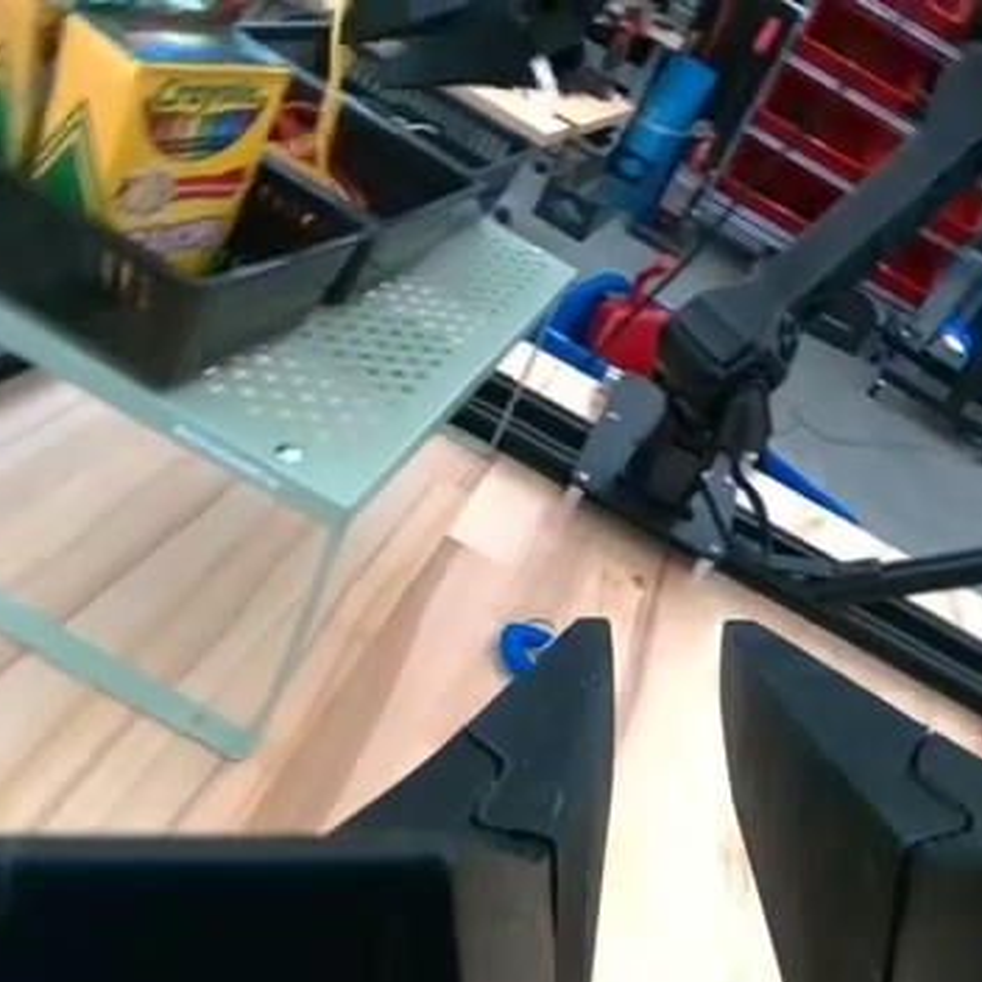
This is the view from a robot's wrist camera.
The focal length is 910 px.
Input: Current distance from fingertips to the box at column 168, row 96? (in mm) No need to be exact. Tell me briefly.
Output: I estimate 259 mm.
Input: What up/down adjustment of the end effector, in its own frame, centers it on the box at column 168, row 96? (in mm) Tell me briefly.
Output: The gripper should go 81 mm up.
